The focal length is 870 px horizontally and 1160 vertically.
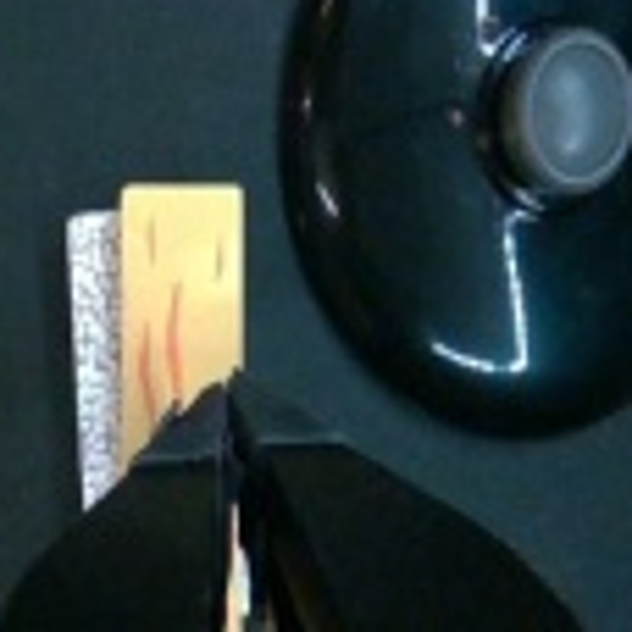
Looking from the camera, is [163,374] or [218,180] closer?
[163,374]

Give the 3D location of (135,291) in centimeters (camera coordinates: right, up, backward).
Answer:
(-3.9, 0.4, -18.5)

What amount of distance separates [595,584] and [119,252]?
0.467ft

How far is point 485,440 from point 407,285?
0.041 metres

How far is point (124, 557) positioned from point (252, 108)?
0.478ft

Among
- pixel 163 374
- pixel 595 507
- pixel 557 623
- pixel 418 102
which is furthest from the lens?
pixel 595 507

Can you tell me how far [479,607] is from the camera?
0.081 meters

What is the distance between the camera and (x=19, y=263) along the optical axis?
0.696ft

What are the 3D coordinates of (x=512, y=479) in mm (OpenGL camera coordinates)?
(50, -32, -237)

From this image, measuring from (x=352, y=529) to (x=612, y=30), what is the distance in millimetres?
156

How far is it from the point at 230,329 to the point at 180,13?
0.223 feet

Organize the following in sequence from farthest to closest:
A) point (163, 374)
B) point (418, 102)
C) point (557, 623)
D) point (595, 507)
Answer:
point (595, 507) → point (418, 102) → point (163, 374) → point (557, 623)

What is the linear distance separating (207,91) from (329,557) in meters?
0.146

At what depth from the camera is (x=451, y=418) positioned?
0.229m

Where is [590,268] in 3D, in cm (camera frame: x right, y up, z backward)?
(6.5, 0.9, -22.3)

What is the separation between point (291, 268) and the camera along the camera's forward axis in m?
0.225

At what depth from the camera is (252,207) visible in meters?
0.223

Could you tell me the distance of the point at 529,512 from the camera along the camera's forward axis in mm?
238

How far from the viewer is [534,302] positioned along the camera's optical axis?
0.725 feet

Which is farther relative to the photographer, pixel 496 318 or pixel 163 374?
pixel 496 318

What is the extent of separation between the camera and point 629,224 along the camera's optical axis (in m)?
0.224

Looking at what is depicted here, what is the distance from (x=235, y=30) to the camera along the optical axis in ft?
0.724
